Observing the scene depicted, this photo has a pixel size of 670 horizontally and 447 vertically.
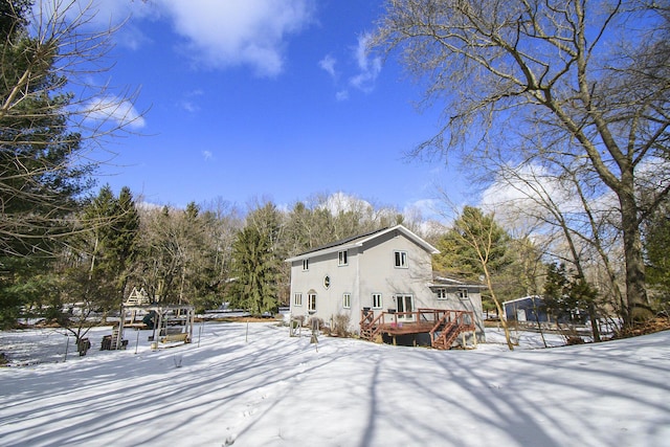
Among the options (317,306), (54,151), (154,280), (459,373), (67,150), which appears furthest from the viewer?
(154,280)

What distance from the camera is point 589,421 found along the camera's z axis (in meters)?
3.13

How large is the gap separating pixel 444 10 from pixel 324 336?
16243 millimetres

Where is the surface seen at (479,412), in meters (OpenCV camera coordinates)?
(1.67, 2.19, 3.76)

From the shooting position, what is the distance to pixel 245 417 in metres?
4.59

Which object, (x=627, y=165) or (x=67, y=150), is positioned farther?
(x=627, y=165)

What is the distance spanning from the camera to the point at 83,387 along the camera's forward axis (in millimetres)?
8031

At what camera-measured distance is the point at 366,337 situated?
58.1 ft

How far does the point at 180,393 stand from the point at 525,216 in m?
13.1

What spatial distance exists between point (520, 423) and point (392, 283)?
16826 mm

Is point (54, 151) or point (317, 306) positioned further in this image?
point (317, 306)

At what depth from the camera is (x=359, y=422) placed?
153 inches

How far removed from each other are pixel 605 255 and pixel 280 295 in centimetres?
3316

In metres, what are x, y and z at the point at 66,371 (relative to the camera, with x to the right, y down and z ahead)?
(-8.76, 4.81, 10.62)

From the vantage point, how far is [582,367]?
4934mm

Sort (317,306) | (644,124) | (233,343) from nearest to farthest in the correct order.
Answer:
(644,124) < (233,343) < (317,306)

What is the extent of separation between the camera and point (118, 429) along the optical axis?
4.43 metres

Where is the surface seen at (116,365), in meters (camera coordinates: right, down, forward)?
(-7.50, 4.89, 11.20)

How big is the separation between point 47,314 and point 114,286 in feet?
8.82

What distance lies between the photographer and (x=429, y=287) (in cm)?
2117

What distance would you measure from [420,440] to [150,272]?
30369 mm

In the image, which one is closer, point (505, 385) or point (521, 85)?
point (505, 385)

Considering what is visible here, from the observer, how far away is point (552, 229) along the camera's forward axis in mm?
12703
